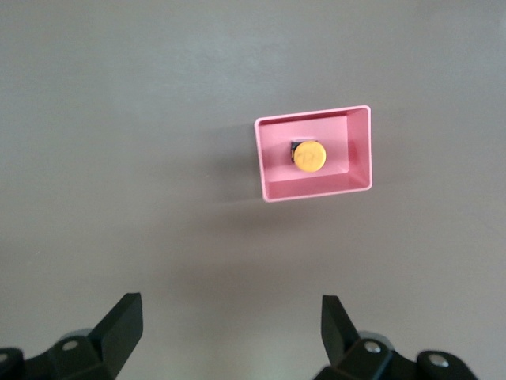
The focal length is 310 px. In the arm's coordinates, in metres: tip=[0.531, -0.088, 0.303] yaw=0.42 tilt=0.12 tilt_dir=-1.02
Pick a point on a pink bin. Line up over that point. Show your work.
Pink bin: at (316, 192)
Going straight down, the gripper lands at: (242, 182)
Gap right in the picture ≈ 0.100 m
Gap up in the picture ≈ -0.003 m
Picture right, in the arm's axes = (cos(yaw), sin(yaw)) = (cos(0.42), sin(0.42)) = (0.913, 0.408)
Picture up, in the arm's axes = (-sin(yaw), cos(yaw)) = (-0.408, 0.913)
Move = gap right · picture right + gap up · picture up = 0.100 · (0.913, 0.408) + (-0.003) · (-0.408, 0.913) = (0.093, 0.038) m
Target = tip + move = (0.531, -0.088) + (0.093, 0.038) = (0.624, -0.050) m
Distance to move = √(0.093² + 0.038²) = 0.100 m
Lined up already (within 0.02 m)? 0.100 ≥ 0.02, so no
